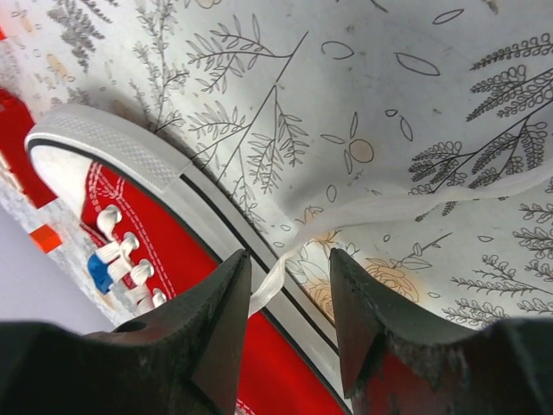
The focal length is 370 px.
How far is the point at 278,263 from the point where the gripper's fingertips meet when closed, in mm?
33

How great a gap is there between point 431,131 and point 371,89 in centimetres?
2.2

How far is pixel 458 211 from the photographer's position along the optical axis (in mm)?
116

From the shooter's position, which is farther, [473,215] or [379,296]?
[473,215]

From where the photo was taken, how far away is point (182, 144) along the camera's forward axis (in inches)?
7.65

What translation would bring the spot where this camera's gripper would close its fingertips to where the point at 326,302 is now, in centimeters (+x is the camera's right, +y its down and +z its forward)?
(2.1, 3.0, 4.6)

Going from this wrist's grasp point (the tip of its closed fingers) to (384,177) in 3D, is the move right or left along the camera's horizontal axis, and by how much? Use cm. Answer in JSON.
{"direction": "right", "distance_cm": 3.2}

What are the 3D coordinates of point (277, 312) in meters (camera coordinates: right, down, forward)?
(0.001, 0.052, 0.186)

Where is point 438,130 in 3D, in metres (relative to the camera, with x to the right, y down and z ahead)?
(0.047, -0.022, 0.106)

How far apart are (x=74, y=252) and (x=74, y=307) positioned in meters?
0.29

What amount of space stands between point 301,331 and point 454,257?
0.300ft

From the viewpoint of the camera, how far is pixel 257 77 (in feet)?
0.45

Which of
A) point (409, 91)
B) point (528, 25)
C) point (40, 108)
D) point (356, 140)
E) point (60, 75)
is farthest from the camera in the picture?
point (40, 108)

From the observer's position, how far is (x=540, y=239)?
105mm

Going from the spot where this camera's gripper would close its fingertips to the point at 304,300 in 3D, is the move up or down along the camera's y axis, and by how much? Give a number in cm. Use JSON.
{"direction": "down", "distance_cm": 3.0}

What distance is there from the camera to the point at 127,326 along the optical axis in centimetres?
7.8

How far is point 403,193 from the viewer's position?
12.6 centimetres

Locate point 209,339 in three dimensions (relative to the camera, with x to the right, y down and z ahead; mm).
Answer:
(-14, 28, 80)

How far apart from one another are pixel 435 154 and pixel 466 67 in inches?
1.05

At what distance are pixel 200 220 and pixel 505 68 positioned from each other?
0.14 metres

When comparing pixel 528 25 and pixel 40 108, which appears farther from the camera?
pixel 40 108

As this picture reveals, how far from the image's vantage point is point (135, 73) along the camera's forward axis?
0.18 m

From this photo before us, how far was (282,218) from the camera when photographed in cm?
17.7

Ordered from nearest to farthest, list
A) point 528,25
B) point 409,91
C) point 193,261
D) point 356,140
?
point 528,25, point 409,91, point 356,140, point 193,261

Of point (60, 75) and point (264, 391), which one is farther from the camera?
point (60, 75)

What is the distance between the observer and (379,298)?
0.300 feet

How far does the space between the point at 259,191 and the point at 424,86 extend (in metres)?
0.09
